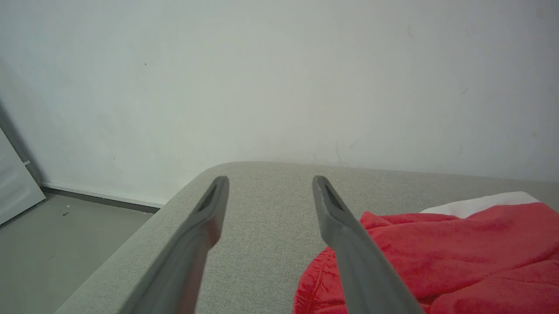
(1) In this picture, how far from the camera is pixel column 105, row 252, in inches? Reply in plain English.
Solution: Maybe 30.8 inches.
(2) In this picture, how far from the camera is pixel column 234, row 217, in inches? Reply in plain English.
Solution: Maybe 12.2 inches.
(3) In this picture, how far from the camera is pixel column 240, row 263, in inches? Reply in plain English.
Solution: Maybe 9.3 inches.
